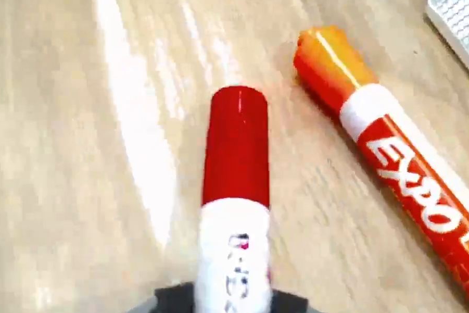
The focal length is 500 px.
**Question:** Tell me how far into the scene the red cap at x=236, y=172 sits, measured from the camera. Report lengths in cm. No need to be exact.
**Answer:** 12

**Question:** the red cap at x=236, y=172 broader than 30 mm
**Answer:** No.

